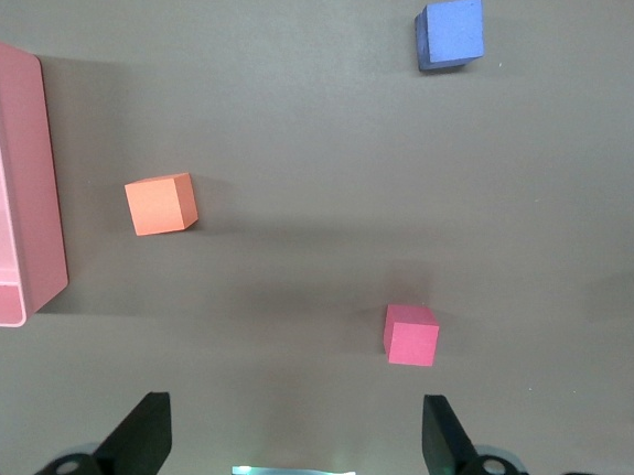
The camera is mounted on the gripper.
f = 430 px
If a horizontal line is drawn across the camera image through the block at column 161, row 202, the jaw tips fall below it.
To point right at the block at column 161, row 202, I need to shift 18.1 centimetres left and 8.0 centimetres up.
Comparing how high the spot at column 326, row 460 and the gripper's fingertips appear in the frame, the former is lower.
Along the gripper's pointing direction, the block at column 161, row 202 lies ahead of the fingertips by 34.0 centimetres.
